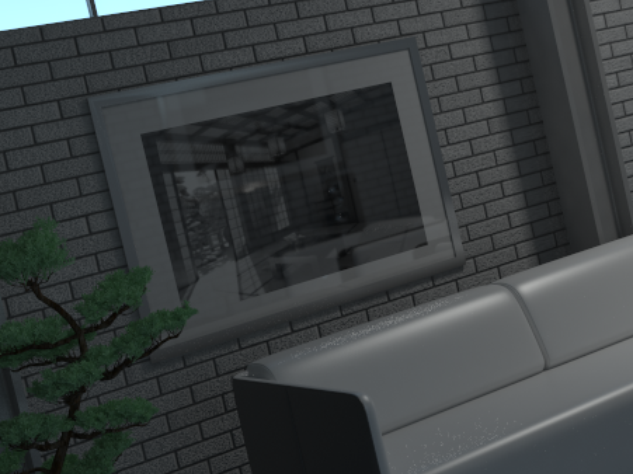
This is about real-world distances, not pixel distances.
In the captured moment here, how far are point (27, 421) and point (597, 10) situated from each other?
3687 mm

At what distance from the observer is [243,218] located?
16.0 feet

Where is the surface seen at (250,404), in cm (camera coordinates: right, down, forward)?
(-22, 56, 416)

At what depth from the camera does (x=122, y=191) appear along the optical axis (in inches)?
183

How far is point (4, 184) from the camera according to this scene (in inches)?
175

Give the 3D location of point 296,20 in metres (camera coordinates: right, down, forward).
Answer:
(-0.08, -0.88, 5.05)

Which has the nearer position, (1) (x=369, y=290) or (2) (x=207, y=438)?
(2) (x=207, y=438)

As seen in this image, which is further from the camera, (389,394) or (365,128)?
(365,128)

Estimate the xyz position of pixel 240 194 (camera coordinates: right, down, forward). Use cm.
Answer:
(-29, -17, 488)

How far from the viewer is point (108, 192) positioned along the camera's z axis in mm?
4634

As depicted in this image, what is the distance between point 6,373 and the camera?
13.7ft

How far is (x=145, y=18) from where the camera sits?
4.73 meters

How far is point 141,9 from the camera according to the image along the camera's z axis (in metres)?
4.94

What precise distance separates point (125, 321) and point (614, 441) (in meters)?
1.82

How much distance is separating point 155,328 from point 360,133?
2.07 m

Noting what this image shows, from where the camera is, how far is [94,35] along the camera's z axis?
4636 millimetres

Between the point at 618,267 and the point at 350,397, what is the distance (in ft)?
5.58

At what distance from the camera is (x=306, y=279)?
5005mm

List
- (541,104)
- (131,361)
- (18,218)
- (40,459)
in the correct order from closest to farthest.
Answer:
(131,361)
(40,459)
(18,218)
(541,104)

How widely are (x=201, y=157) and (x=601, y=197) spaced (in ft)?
6.12

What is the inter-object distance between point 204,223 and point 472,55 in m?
1.51

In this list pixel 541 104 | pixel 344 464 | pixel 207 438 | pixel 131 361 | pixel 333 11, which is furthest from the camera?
pixel 541 104
